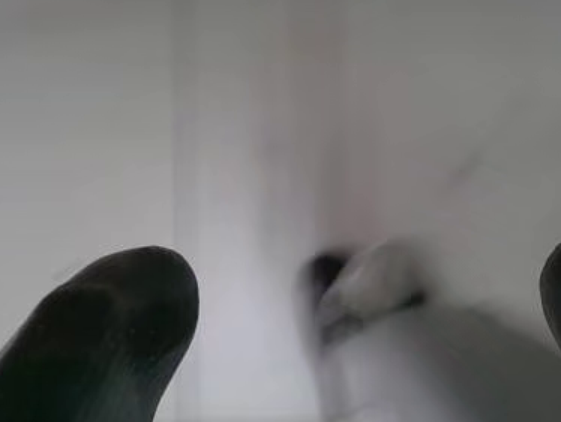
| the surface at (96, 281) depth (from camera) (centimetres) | 8.5 |
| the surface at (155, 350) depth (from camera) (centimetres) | 8.6 |
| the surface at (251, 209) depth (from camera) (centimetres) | 63.4 |
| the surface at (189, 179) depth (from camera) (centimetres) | 64.3 |
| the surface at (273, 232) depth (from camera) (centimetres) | 62.9 |
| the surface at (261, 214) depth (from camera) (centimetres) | 63.2 |
